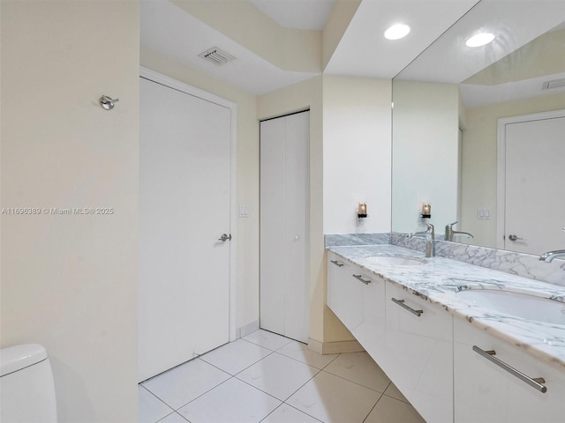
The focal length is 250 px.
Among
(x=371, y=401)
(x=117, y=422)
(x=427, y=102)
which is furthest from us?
(x=427, y=102)

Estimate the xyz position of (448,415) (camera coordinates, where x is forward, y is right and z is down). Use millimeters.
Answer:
(816, 533, 655)

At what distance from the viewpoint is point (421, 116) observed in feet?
6.61

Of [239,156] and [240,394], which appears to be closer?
[240,394]

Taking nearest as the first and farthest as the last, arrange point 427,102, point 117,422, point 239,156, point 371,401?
point 117,422 → point 371,401 → point 427,102 → point 239,156

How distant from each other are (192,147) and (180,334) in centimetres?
144

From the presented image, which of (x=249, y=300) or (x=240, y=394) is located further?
(x=249, y=300)

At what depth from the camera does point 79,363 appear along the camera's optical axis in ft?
3.44

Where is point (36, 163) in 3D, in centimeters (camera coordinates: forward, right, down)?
(96, -92, -18)

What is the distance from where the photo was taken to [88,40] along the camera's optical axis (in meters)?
1.07

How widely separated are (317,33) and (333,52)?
15.7 inches

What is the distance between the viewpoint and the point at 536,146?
3.85 ft

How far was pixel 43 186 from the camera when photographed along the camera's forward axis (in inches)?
38.2

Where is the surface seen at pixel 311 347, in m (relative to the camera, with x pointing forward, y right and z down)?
(2.14, 0.24, 1.15)

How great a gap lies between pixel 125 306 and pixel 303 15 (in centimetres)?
224

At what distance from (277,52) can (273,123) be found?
2.02 feet

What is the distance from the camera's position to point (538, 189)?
116cm

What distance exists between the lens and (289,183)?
2348mm

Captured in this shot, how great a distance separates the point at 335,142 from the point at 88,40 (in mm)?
1609

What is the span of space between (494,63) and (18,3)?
7.05 ft

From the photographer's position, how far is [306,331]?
2246 mm

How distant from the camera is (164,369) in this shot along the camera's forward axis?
1.84 metres

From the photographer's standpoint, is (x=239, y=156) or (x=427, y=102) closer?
(x=427, y=102)
